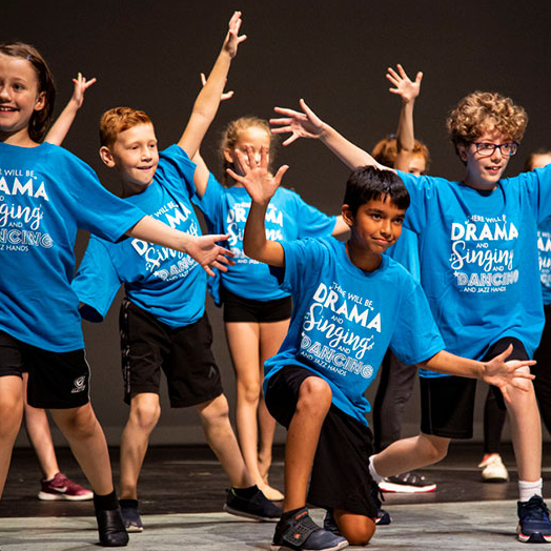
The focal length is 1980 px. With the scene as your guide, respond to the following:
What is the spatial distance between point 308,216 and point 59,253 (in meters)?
3.29

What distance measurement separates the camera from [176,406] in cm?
663

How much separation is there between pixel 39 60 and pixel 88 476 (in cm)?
123

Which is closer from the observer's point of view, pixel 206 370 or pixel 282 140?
pixel 206 370

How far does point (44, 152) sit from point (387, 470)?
190 centimetres

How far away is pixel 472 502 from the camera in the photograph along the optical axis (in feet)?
24.9

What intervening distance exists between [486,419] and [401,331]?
4.26 meters

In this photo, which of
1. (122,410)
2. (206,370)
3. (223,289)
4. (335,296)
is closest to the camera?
(335,296)

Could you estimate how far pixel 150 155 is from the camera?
6846 mm

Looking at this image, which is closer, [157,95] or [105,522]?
[105,522]

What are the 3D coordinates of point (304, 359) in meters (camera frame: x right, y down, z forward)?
(0.08, 0.24, 5.66)

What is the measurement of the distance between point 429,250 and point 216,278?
1.91 metres

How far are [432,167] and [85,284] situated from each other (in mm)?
6619

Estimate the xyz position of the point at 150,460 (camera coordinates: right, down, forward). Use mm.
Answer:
(-678, 1004, 10746)

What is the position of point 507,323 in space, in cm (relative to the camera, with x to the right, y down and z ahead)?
(73, 15, 622)

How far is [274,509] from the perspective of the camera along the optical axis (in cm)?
664

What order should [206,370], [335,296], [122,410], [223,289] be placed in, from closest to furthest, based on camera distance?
[335,296] → [206,370] → [223,289] → [122,410]

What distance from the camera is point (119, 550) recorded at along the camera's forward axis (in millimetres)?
5478

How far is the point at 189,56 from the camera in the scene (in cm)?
1240

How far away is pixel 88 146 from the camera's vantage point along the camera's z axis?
12145 millimetres

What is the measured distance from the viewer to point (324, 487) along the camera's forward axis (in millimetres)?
5676

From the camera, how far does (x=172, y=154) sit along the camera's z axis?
7.16m

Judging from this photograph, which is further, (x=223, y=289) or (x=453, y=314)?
(x=223, y=289)
